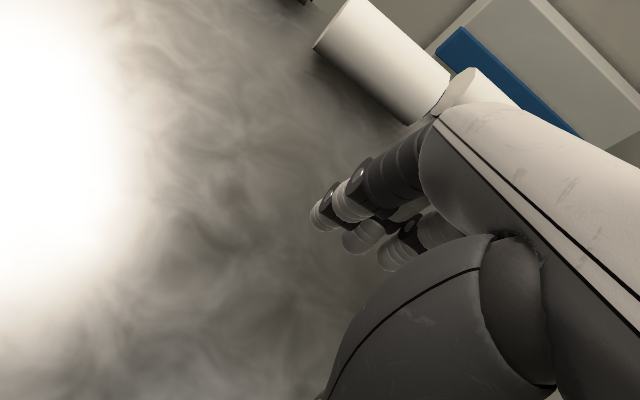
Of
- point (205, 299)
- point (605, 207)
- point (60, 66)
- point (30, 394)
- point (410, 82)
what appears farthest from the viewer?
point (410, 82)

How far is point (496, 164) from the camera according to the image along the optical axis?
0.393ft

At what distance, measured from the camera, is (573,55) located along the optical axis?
1.42m

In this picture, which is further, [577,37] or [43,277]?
[577,37]

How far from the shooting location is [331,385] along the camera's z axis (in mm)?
126

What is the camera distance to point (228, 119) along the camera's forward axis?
19.02 inches

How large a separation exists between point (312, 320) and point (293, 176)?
0.494 feet

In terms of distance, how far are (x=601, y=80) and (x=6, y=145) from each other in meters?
1.57

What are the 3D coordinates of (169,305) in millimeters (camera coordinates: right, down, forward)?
(-113, 79, 360)

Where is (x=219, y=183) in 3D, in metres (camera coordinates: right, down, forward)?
(-0.092, -0.015, 0.440)

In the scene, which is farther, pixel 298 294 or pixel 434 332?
pixel 298 294

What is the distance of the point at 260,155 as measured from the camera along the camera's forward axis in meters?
0.48

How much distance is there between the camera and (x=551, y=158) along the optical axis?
108mm

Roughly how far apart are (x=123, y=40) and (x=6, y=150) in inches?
6.43

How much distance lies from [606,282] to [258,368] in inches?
13.12

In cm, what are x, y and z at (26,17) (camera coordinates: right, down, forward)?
(-24.9, -15.5, 40.7)

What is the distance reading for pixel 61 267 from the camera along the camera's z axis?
330 millimetres

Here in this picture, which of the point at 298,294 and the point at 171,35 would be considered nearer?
the point at 298,294

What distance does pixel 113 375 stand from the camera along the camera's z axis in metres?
0.32

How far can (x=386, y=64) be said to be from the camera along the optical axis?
58.2cm

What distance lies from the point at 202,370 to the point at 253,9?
434 mm

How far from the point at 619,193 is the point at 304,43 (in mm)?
573

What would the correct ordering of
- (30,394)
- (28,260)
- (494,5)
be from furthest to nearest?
(494,5), (28,260), (30,394)
